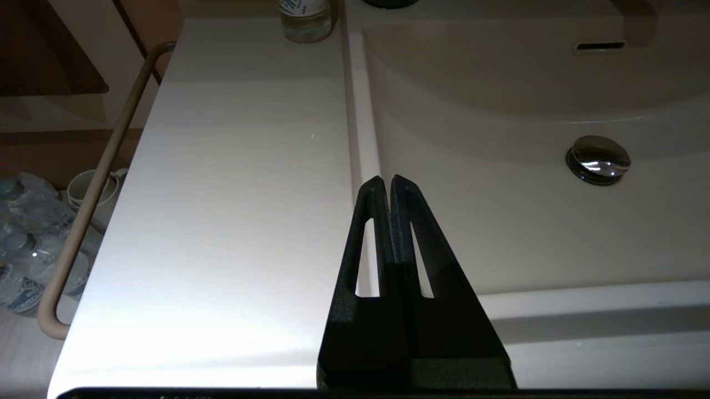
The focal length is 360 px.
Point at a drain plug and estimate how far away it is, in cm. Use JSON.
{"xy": [598, 159], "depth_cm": 45.4}
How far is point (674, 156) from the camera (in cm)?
46.1
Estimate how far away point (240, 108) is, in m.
0.47
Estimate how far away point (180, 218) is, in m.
0.38
